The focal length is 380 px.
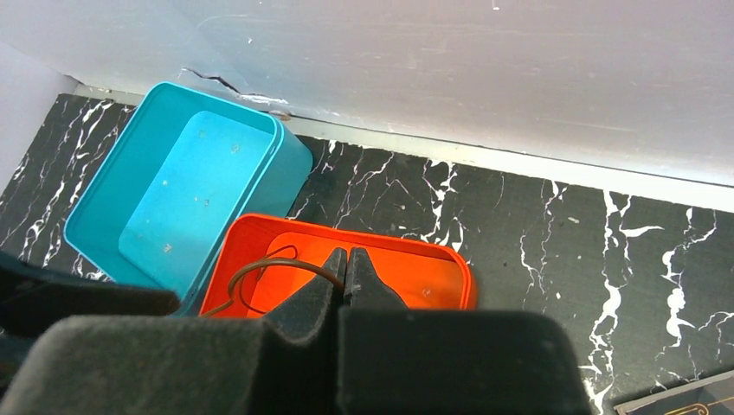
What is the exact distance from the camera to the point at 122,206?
1.311 feet

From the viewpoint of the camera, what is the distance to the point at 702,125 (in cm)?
21.0

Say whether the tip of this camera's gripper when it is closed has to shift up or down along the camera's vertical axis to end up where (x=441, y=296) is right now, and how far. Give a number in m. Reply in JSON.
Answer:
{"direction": "down", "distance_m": 0.044}

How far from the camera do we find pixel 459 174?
0.989 feet

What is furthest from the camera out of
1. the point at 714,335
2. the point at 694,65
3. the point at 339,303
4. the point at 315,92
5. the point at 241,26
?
the point at 315,92

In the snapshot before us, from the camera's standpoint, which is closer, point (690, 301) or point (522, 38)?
point (522, 38)

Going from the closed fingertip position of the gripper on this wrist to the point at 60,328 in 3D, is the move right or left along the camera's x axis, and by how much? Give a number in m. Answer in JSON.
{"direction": "left", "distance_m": 0.020}

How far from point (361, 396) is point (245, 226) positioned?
28.3 centimetres

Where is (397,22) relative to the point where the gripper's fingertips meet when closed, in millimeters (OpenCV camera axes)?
(26, -130, 73)

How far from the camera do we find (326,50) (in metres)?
0.273

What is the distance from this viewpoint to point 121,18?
1.115 ft

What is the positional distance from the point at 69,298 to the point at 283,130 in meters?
0.182

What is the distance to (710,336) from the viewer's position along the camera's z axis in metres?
0.216

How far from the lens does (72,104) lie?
53.1 cm

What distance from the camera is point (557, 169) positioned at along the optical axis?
0.275m

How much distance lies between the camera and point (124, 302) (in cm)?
22.3

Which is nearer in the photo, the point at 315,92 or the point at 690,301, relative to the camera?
the point at 690,301

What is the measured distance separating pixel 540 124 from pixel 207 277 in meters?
0.271

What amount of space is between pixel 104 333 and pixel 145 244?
0.417 meters

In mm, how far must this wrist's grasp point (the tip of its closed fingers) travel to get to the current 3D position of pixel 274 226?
167

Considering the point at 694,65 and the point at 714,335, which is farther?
the point at 714,335

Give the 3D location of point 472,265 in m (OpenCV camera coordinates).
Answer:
(0.077, 0.040, 0.275)

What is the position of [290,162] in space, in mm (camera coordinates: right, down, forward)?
(-67, -43, 324)

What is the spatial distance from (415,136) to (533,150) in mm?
97

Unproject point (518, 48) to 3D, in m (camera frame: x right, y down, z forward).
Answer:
(0.084, -0.091, 0.207)

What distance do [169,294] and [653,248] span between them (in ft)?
1.032

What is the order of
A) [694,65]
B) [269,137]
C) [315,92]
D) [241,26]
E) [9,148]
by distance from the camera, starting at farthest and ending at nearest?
[9,148]
[269,137]
[315,92]
[241,26]
[694,65]
